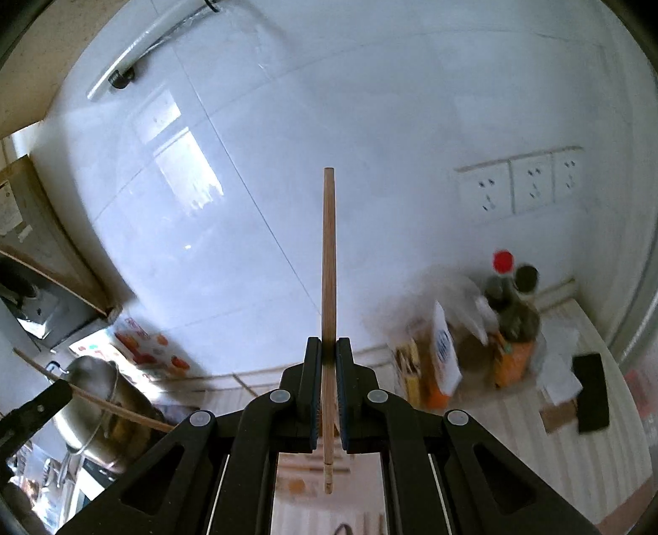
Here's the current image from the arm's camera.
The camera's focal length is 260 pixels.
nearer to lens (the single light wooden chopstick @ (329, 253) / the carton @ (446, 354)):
The single light wooden chopstick
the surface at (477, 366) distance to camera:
31 cm
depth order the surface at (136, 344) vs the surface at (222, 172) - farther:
The surface at (136, 344)
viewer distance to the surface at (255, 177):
31 cm
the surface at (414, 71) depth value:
22 cm
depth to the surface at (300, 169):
30 cm
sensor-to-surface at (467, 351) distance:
32 cm
